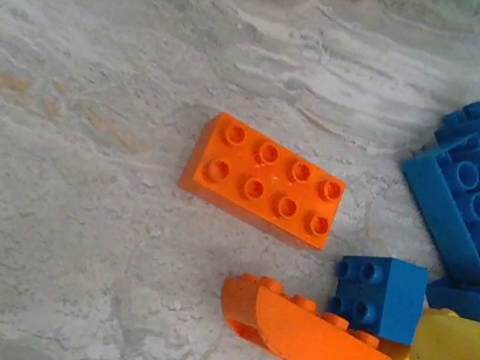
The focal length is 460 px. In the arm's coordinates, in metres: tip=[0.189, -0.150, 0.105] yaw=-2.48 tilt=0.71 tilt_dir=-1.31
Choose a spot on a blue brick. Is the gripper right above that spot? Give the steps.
Blue brick: at (378, 296)
Where the gripper would land: (106, 302)
Gap right in the image ~ 0.104 m
Gap up in the image ~ 0.002 m
Image right, in the arm's axes = (cos(yaw), sin(yaw)) = (cos(-2.48), sin(-2.48)) = (-0.789, -0.614)
Image up, in the arm's axes = (-sin(yaw), cos(yaw)) = (0.614, -0.789)
Move = gap right * image right + gap up * image up = 0.104 * (-0.789, -0.614) + 0.002 * (0.614, -0.789) = (-0.081, -0.065) m
Target = tip + move = (0.189, -0.150) + (-0.081, -0.065) = (0.108, -0.215) m
Distance to move = sqrt((-0.081)**2 + (-0.065)**2) = 0.104 m
Lined up (within 0.02 m)? 0.104 >= 0.02, so no
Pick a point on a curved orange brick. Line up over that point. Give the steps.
Curved orange brick: at (280, 323)
Where the gripper would land: (106, 302)
Gap right in the image ~ 0.057 m
Gap up in the image ~ -0.006 m
Image right, in the arm's axes = (cos(yaw), sin(yaw)) = (cos(-2.48), sin(-2.48)) = (-0.789, -0.614)
Image up, in the arm's axes = (-sin(yaw), cos(yaw)) = (0.614, -0.789)
Move = gap right * image right + gap up * image up = 0.057 * (-0.789, -0.614) + (-0.006) * (0.614, -0.789) = (-0.049, -0.030) m
Target = tip + move = (0.189, -0.150) + (-0.049, -0.030) = (0.140, -0.180) m
Distance to move = sqrt((-0.049)**2 + (-0.030)**2) = 0.057 m
Lined up before moving (within 0.02 m)? 0.057 >= 0.02, so no
